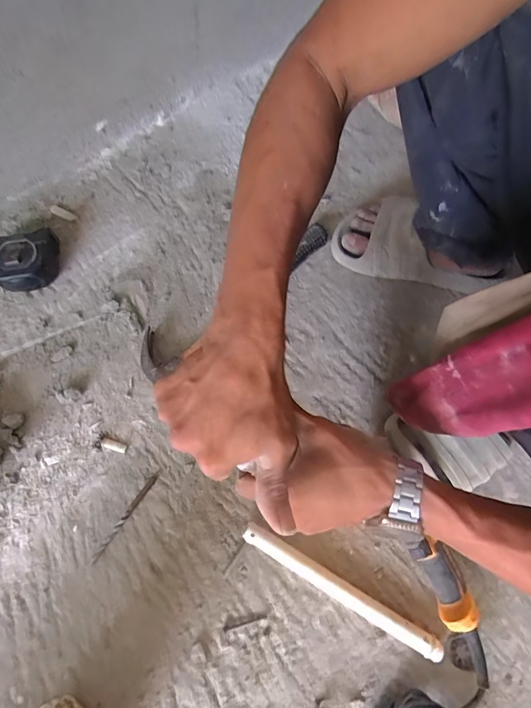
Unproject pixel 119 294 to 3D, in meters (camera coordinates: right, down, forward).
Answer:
(-0.205, -0.084, 0.545)

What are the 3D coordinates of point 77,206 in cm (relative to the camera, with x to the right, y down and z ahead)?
(-28.7, -22.5, 59.1)

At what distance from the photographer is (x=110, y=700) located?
403 millimetres

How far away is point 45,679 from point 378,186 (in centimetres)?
75.8

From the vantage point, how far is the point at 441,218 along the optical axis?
436mm

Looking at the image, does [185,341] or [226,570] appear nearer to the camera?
[226,570]

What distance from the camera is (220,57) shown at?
626 mm

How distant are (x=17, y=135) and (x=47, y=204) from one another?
0.10m

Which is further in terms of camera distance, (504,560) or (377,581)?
(377,581)

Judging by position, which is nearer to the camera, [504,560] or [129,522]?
[504,560]

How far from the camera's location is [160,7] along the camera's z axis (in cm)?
51.4

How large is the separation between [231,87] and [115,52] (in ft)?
0.71

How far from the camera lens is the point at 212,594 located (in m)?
0.44

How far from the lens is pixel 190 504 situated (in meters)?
0.47

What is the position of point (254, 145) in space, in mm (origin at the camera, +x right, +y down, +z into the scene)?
(-8, -152, 282)

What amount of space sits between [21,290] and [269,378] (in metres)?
0.45

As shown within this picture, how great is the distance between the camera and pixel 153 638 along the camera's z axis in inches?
16.61

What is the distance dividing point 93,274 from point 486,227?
509 millimetres

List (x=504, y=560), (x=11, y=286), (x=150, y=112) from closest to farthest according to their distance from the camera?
(x=504, y=560)
(x=11, y=286)
(x=150, y=112)

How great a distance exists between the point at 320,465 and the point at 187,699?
33.1 cm

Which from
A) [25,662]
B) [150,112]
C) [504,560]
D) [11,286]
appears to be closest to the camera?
[504,560]

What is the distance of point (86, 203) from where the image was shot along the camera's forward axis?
1.946ft

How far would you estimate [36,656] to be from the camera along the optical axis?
41.7 cm
